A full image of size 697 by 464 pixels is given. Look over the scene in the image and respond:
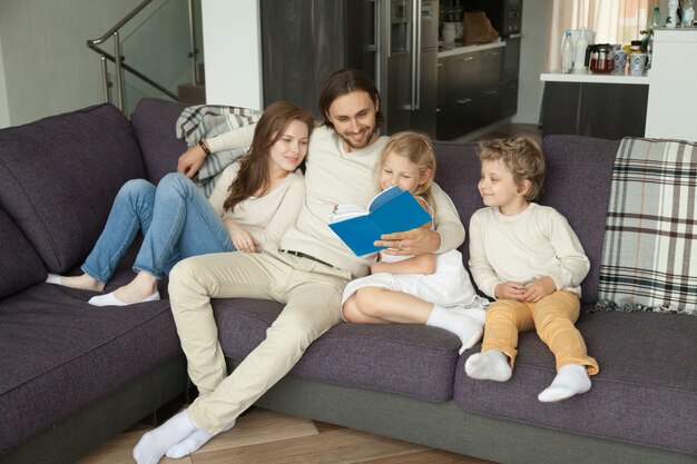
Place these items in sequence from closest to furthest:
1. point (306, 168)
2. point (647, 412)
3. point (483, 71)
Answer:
point (647, 412) < point (306, 168) < point (483, 71)

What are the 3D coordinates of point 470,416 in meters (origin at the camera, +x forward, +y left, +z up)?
(2.09, -0.31, -0.48)

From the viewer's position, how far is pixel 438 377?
2.05 meters

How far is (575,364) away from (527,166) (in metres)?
0.65

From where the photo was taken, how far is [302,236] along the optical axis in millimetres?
2518

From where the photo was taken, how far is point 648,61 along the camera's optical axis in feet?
15.0

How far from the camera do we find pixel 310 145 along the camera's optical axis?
2.63m

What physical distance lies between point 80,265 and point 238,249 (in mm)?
570

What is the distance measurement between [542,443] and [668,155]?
3.27 feet

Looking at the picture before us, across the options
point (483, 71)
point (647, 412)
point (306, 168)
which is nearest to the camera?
point (647, 412)

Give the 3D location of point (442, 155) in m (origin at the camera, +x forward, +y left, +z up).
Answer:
(2.68, -0.31, 0.25)

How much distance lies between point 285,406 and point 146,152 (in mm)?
1225

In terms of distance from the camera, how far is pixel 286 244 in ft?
8.29

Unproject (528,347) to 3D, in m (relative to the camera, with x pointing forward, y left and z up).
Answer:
(2.06, -0.46, -0.29)

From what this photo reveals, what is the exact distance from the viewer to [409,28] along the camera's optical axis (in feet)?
18.8

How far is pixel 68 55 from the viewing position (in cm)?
615

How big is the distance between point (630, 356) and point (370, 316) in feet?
2.25

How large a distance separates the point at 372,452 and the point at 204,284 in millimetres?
675

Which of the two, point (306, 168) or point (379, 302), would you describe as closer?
point (379, 302)

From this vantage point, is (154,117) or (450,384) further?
(154,117)

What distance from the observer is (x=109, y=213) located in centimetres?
277

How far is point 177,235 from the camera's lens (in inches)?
97.4

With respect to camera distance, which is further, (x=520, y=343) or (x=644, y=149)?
(x=644, y=149)
